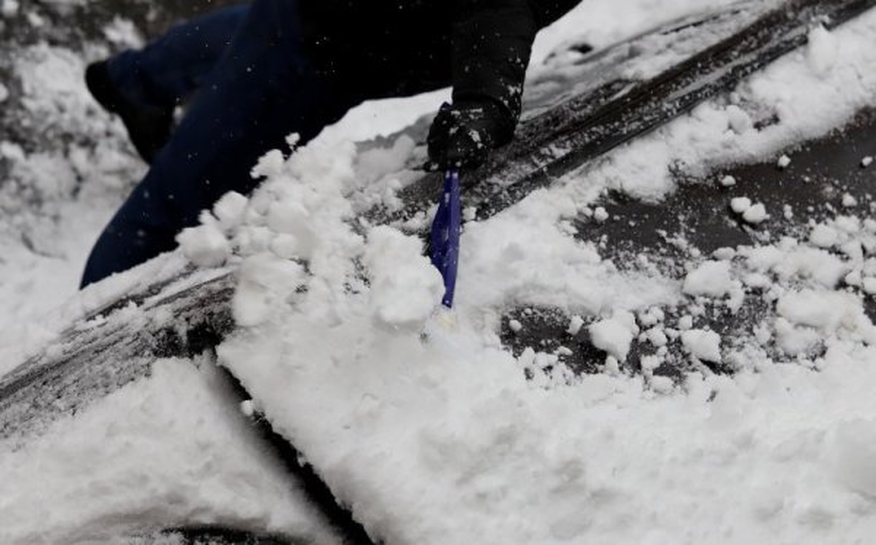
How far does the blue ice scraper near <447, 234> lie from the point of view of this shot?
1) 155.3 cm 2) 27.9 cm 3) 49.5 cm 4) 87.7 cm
1
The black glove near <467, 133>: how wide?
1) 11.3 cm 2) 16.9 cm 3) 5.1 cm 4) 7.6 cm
1
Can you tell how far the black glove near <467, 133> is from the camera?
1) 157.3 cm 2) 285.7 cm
1
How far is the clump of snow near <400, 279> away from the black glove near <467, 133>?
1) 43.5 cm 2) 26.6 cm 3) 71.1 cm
2
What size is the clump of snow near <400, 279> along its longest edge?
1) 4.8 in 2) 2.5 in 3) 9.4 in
1
